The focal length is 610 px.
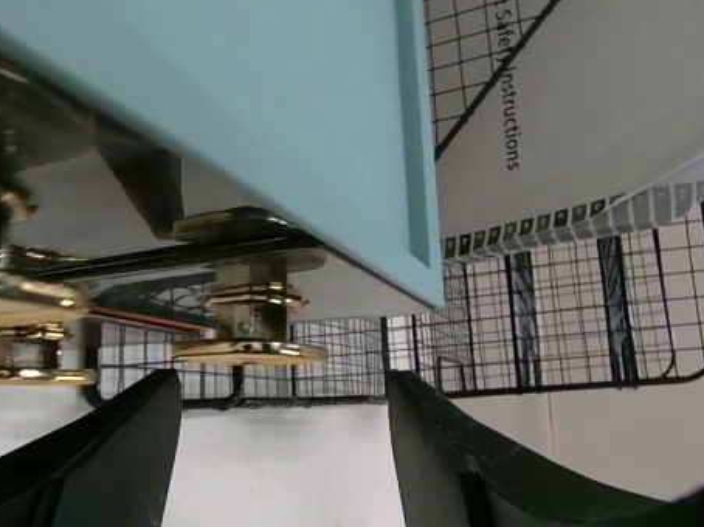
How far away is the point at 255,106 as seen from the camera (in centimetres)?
8.1

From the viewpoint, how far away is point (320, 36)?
10.9cm

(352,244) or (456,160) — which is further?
(456,160)

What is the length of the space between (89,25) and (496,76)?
0.272 m

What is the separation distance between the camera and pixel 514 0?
30.2cm

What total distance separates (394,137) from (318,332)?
31.4 cm

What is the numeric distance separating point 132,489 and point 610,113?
244 mm

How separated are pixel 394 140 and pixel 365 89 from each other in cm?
2.1

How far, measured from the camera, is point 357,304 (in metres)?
0.153

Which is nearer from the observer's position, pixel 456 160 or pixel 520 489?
pixel 520 489

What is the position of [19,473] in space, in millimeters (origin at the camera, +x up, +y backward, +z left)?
(-29, -78, 46)

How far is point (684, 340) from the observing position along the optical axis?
709 mm

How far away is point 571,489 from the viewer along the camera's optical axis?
73 mm

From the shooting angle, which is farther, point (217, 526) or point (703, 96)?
point (217, 526)

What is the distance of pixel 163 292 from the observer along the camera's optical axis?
12.8 centimetres

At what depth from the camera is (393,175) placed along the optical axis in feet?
0.478

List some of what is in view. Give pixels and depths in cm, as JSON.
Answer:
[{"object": "gold knob", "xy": [253, 351], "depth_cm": 12.9}]

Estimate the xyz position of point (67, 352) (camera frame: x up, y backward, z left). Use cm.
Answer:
(-3.4, -22.5, 11.0)
